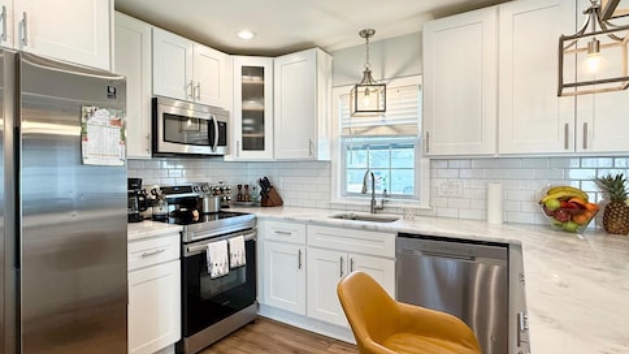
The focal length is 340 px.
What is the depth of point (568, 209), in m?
2.107
